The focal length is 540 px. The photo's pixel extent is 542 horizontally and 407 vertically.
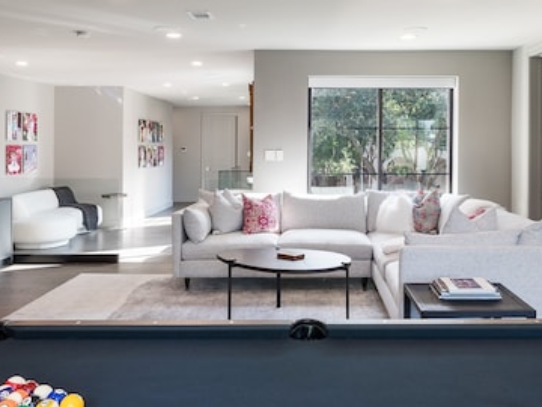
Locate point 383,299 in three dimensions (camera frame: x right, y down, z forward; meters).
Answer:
(0.93, 0.78, 4.38)

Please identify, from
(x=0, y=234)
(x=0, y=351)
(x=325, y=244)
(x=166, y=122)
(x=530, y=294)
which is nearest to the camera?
(x=0, y=351)

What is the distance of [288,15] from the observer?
4.29 meters

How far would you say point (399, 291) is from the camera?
335cm

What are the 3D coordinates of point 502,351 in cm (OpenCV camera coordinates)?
(69, 44, 158)

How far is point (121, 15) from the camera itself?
4.40 metres

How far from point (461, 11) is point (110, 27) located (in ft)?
10.00

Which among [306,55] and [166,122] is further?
[166,122]

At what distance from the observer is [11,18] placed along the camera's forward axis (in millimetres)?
4601

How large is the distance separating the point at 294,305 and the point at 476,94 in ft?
10.5

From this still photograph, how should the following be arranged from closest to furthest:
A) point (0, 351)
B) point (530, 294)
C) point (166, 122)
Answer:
1. point (0, 351)
2. point (530, 294)
3. point (166, 122)

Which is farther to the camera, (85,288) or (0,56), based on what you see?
(0,56)

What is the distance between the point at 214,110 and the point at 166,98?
5.75 ft

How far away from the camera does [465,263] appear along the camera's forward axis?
10.1ft

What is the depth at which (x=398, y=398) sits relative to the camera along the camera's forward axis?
50.7 inches

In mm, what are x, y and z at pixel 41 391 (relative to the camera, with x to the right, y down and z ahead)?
(-525, 429, 1327)

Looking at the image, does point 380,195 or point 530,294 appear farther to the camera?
point 380,195

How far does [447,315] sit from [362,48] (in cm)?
387

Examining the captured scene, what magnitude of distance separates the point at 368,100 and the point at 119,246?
3869 mm

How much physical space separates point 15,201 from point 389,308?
5.25 meters

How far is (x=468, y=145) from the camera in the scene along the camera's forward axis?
5.86m

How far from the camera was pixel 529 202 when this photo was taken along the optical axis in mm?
5414

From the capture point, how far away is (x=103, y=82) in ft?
28.8
